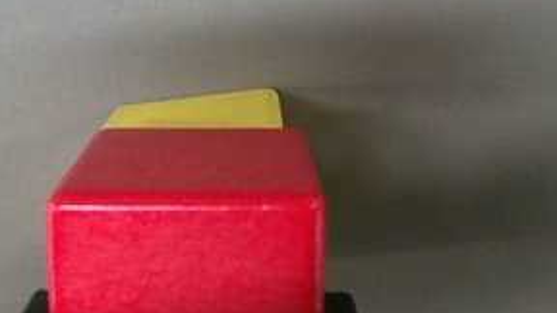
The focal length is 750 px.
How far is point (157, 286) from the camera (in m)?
0.138
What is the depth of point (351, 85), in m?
0.226
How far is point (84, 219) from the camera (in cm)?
13.7
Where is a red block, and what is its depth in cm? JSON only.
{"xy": [186, 234], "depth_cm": 13.7}
